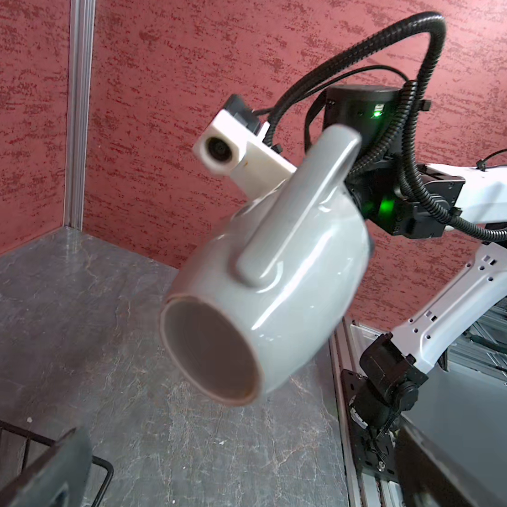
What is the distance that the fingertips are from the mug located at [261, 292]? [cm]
4.5
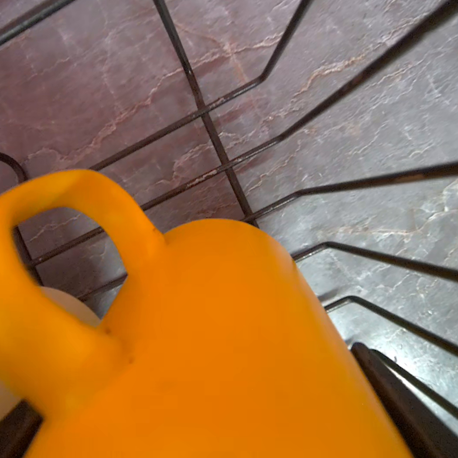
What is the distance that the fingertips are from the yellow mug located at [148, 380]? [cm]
4.9
